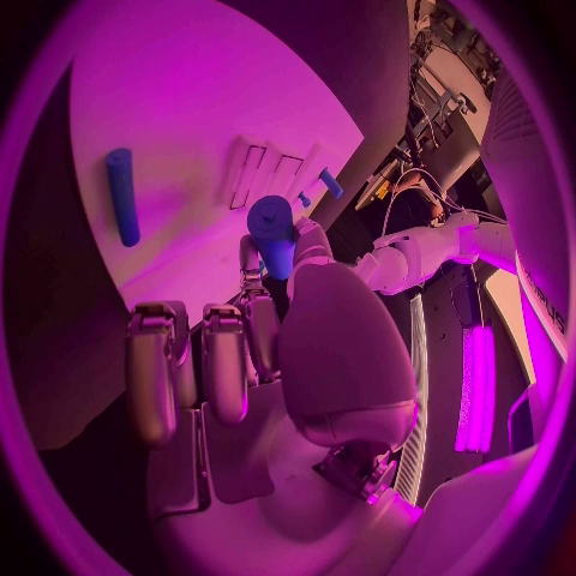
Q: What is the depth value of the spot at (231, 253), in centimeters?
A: approximately 23.3 cm
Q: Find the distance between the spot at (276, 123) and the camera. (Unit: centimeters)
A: approximately 11.2 cm
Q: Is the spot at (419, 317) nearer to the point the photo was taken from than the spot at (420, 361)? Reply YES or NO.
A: NO
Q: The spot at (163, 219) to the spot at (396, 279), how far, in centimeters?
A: approximately 37.5 cm
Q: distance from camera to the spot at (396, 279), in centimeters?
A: approximately 28.5 cm
